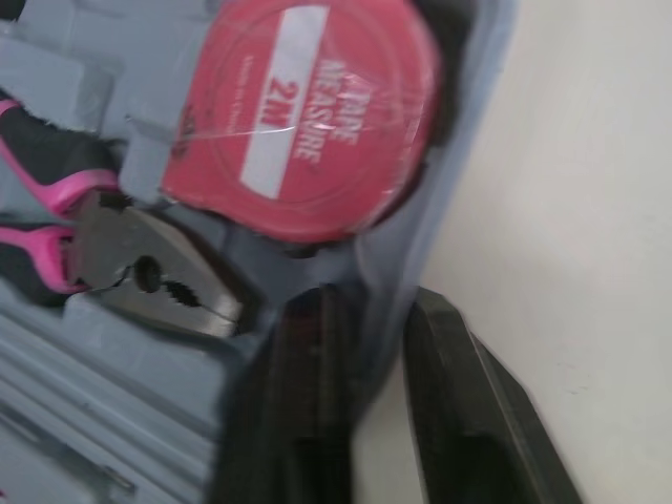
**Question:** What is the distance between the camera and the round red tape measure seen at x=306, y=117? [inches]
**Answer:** 3.4 in

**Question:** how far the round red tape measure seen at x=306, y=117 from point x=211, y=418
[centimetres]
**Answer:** 7.3 cm

